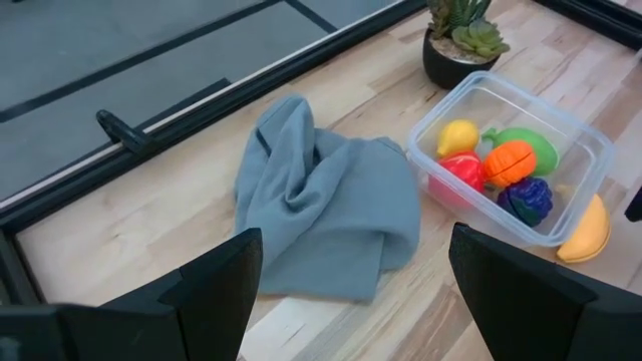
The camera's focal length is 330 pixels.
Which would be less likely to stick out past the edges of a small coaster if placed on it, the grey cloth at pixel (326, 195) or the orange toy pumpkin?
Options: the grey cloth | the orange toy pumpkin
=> the orange toy pumpkin
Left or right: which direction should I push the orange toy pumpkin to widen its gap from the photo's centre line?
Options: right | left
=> right
